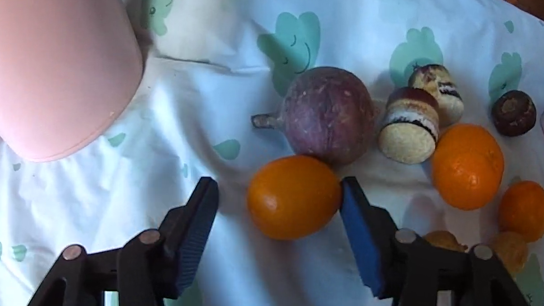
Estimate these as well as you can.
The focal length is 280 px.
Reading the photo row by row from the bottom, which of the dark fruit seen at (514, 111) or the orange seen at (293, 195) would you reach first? The orange
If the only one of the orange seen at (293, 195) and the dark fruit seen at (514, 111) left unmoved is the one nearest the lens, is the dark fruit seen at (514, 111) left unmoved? No
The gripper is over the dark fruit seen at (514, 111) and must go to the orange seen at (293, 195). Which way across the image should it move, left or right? Left
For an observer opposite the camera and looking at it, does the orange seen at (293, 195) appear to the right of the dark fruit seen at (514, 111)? Yes
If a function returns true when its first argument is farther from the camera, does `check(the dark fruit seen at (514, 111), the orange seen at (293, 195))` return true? Yes
